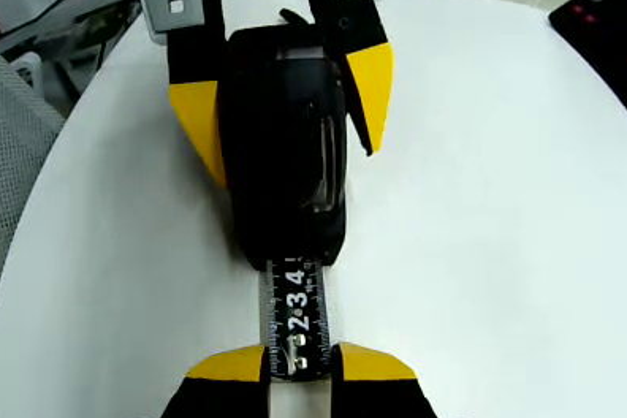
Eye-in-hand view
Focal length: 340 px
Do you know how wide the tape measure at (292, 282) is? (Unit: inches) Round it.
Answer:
The width of the tape measure at (292, 282) is 1 inch.
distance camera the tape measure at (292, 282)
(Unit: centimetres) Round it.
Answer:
The tape measure at (292, 282) lies at roughly 14 centimetres from the camera.
